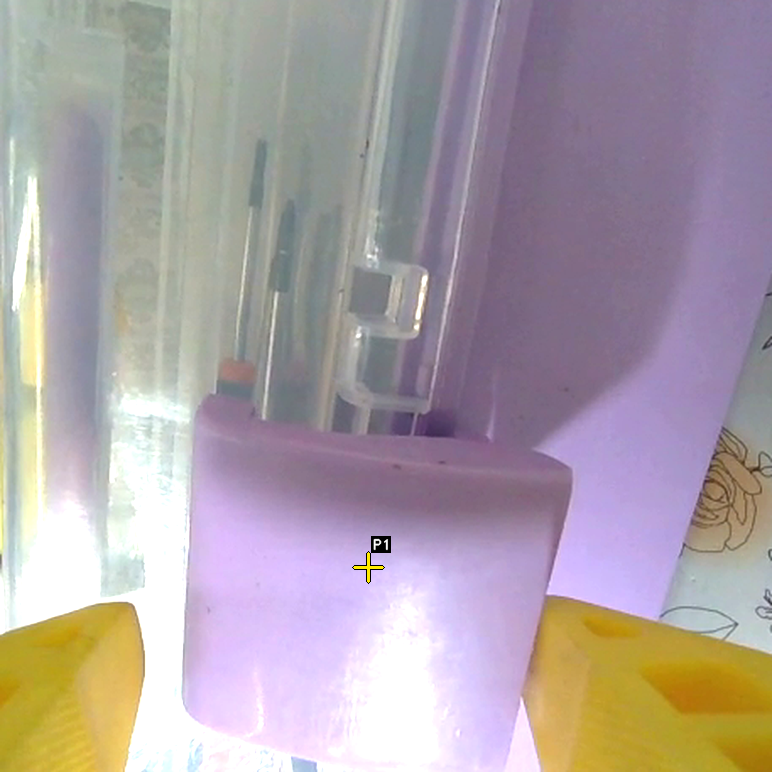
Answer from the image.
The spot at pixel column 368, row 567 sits 0.9 inches from the gripper's fingertips.
